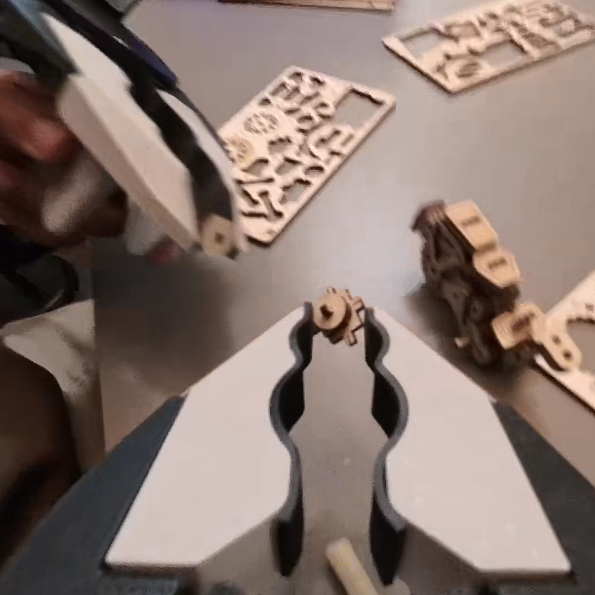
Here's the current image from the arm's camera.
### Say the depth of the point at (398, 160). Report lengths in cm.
It's roughly 30.4 centimeters from the lens.

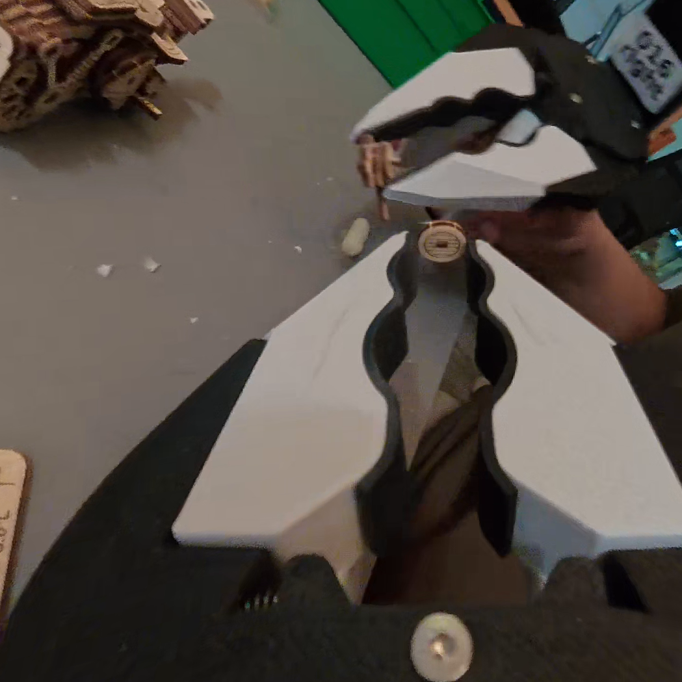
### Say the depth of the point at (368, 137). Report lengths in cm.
It's roughly 17.2 centimeters from the lens.

